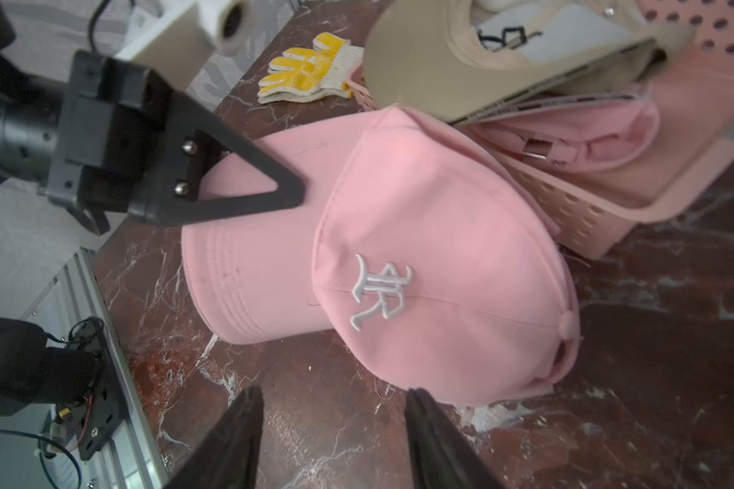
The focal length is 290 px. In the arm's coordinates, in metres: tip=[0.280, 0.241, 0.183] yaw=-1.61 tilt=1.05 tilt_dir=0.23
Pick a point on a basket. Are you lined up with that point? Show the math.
Basket: at (600, 203)
Where the gripper would land if lowered vertically: (422, 410)
Gap right in the image ≈ 0.131 m
Gap up in the image ≈ 0.099 m
Image right, in the arm's axes = (cos(yaw), sin(yaw)) = (cos(-1.61), sin(-1.61)) = (-0.039, -0.999)
Image up, in the arm's axes = (-sin(yaw), cos(yaw)) = (0.999, -0.039)
Move = gap right × image right + gap up × image up = 0.131 × (-0.039, -0.999) + 0.099 × (0.999, -0.039) = (0.094, -0.135) m
New position = tip + move = (0.280, 0.241) + (0.094, -0.135) = (0.374, 0.106) m
Length of the move = √(0.094² + (-0.135)²) = 0.165 m
Lined up (within 0.02 m)? 0.165 ≥ 0.02, so no
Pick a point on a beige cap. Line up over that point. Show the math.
Beige cap: at (430, 65)
Where the gripper would land if lowered vertically: (422, 410)
Gap right in the image ≈ 0.060 m
Gap up in the image ≈ 0.241 m
Image right, in the arm's axes = (cos(yaw), sin(yaw)) = (cos(-1.61), sin(-1.61)) = (-0.039, -0.999)
Image up, in the arm's axes = (-sin(yaw), cos(yaw)) = (0.999, -0.039)
Move = gap right × image right + gap up × image up = 0.060 × (-0.039, -0.999) + 0.241 × (0.999, -0.039) = (0.238, -0.069) m
New position = tip + move = (0.280, 0.241) + (0.238, -0.069) = (0.518, 0.172) m
Length of the move = √(0.238² + (-0.069)²) = 0.248 m
Lined up to begin with (within 0.02 m)? 0.248 ≥ 0.02, so no
